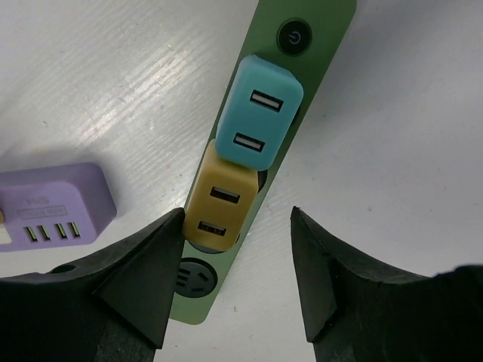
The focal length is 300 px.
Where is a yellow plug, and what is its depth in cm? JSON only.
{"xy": [221, 197], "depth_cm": 12.9}
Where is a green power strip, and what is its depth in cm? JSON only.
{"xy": [317, 45], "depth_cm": 14.5}
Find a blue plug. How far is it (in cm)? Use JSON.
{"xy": [259, 113], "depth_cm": 11.7}
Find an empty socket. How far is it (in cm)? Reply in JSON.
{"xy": [198, 275], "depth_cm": 21.2}
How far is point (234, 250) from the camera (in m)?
0.20
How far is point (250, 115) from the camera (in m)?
0.12
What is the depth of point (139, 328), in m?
0.09
